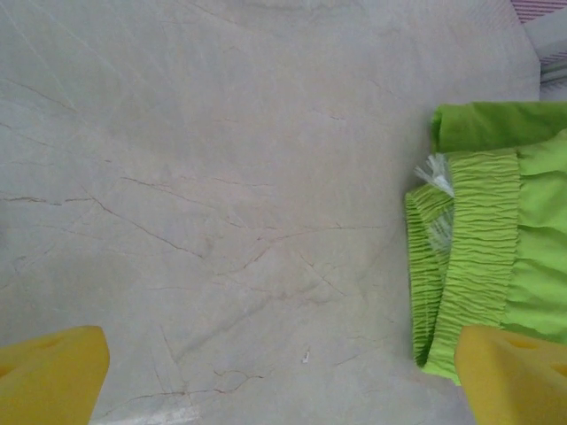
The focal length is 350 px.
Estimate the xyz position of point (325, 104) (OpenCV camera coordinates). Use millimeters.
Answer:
(33, -78, 246)

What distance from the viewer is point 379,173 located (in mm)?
291

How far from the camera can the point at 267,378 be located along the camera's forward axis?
0.678 feet

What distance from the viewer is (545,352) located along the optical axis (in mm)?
74

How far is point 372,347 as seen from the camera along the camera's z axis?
28.0cm

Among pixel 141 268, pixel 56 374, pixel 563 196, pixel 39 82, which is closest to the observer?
pixel 56 374

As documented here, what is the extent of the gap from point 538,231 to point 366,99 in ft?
0.555

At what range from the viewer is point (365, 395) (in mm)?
274

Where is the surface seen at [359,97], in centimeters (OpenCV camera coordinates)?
(6.4, -9.1, 27.3)

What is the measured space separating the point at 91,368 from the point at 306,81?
0.205 meters

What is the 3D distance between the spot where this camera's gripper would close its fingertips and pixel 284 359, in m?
0.136

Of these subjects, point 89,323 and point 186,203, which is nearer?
point 89,323

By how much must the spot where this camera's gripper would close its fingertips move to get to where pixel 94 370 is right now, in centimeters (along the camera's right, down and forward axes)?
(-4.8, 0.5, -0.4)

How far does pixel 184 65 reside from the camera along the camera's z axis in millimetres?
174

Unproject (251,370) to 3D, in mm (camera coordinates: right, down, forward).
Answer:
(-16, 90, 199)

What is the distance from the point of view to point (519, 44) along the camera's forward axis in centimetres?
59.2

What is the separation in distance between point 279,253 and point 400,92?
7.96 inches

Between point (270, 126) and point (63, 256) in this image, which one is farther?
point (270, 126)

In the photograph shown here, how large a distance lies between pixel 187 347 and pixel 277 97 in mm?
152

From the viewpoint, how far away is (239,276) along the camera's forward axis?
0.194m

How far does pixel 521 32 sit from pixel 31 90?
2.446ft

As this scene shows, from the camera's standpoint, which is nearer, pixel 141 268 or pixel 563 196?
pixel 141 268

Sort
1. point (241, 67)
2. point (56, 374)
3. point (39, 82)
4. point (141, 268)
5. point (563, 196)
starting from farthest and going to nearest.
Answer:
point (563, 196), point (241, 67), point (141, 268), point (39, 82), point (56, 374)

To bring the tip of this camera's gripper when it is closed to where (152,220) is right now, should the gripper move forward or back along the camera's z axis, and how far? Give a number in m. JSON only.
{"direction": "forward", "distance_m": 0.069}

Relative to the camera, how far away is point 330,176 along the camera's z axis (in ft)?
0.813

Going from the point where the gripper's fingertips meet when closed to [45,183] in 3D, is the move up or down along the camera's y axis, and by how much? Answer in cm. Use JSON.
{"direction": "up", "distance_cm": 4.7}

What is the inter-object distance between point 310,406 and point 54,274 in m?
0.180
